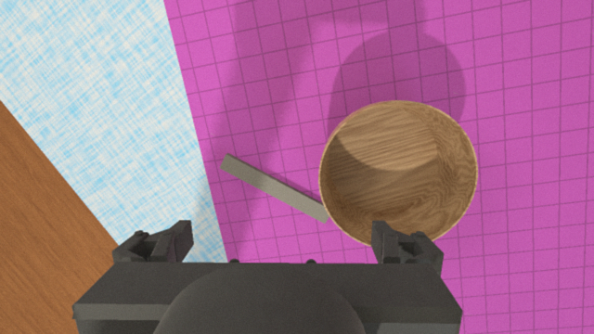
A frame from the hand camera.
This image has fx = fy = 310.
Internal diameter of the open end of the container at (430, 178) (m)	0.118
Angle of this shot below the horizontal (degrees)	75
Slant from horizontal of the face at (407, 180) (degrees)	0
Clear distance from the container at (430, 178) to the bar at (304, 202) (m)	0.017
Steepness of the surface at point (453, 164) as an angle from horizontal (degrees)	84
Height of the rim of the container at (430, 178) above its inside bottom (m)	0.067
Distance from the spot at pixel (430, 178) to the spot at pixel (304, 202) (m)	0.127
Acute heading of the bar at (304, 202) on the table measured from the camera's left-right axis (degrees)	27
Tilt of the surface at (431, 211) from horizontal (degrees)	84
